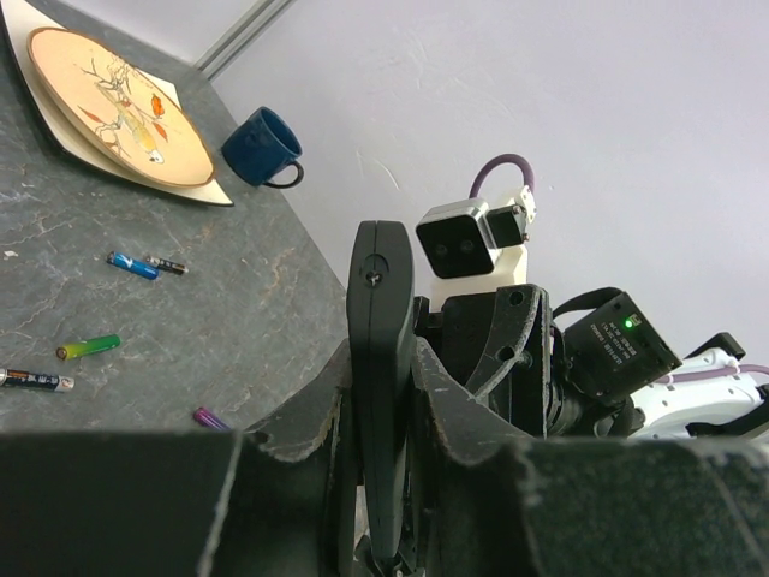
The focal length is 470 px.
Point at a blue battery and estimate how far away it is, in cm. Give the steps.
Position in the image: (121, 261)
Endpoints: (108, 256), (158, 275)
Apparent size = √((158 - 108)² + (275 - 256)²) = 53 px
Actual size ≈ 4.3 cm
Depth = focal length · actual size / apparent size = 470 · 4.3 / 53 = 38.1 cm
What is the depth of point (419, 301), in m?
0.277
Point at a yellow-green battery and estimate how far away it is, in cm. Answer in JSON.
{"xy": [97, 345], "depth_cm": 32.9}
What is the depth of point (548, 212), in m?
0.747
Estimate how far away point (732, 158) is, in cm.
67.0
